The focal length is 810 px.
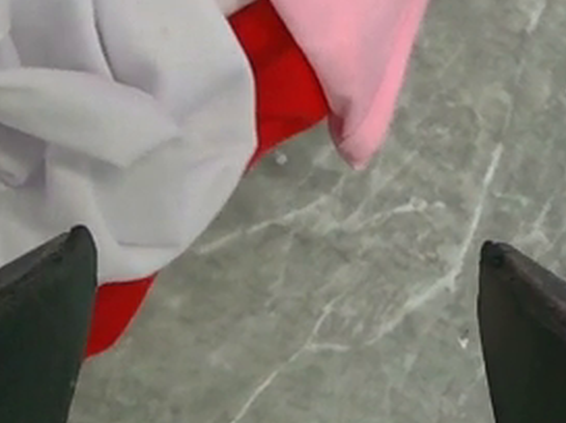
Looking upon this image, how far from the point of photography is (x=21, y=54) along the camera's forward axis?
244 mm

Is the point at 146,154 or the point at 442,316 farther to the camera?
the point at 442,316

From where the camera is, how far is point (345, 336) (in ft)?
1.470

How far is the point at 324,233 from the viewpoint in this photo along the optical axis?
1.438 feet

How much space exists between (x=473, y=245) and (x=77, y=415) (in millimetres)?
262

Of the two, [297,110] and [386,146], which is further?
[386,146]

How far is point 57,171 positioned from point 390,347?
0.269 metres

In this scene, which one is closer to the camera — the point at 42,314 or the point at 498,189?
the point at 42,314

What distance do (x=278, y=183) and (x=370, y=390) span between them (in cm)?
13.2

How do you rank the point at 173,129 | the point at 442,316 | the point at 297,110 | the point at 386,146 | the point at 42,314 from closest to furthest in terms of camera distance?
1. the point at 42,314
2. the point at 173,129
3. the point at 297,110
4. the point at 386,146
5. the point at 442,316

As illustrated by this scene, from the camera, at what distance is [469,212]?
0.503 metres

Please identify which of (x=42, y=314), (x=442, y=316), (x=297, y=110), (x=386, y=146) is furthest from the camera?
(x=442, y=316)

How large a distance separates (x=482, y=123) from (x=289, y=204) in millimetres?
157

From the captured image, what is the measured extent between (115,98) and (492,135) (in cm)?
33.7

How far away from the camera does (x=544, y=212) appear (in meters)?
0.546

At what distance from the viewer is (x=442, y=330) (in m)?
0.492

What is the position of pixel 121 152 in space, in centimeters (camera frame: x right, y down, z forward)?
(-4.6, -1.7, 23.6)

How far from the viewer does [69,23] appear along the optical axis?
0.789ft

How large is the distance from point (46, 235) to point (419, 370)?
282 mm

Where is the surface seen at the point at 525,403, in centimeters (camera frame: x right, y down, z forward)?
(3.5, 2.7, 11.7)

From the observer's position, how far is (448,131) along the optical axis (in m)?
0.490

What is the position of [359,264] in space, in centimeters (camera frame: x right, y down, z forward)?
(4.3, 2.9, 45.2)

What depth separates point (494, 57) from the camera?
51.2 centimetres
